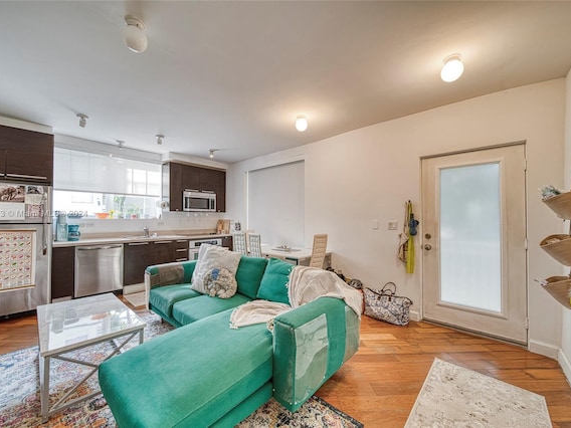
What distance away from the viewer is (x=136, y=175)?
4.70m

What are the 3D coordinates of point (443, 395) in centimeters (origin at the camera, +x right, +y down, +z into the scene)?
(115, 132, 180)

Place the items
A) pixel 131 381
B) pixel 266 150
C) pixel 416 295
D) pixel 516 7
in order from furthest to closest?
pixel 266 150 > pixel 416 295 > pixel 516 7 > pixel 131 381

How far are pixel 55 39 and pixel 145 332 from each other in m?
2.76

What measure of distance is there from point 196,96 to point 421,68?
223cm

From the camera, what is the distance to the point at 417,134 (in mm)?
3115

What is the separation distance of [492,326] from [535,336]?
325 mm

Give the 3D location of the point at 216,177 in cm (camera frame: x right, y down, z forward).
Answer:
(-167, -88, 579)

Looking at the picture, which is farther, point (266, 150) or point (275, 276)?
point (266, 150)

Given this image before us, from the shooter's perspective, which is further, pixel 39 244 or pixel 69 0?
pixel 39 244

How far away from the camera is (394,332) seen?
110 inches

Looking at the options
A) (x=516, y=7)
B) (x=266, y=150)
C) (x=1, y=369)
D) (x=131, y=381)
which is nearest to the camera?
(x=131, y=381)

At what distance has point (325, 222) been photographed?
4059mm

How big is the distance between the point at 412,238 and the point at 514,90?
1.81 m

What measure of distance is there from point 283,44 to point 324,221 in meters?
2.72

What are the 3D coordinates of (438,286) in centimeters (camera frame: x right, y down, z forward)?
(186, 89, 299)

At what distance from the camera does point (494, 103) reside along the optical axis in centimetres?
262

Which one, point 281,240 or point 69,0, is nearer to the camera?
point 69,0

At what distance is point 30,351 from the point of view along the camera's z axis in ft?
7.51

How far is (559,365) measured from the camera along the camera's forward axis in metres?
2.18

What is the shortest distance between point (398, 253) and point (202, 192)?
4.16 metres

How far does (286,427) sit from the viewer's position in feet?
4.86

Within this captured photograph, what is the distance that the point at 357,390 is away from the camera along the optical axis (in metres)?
1.84
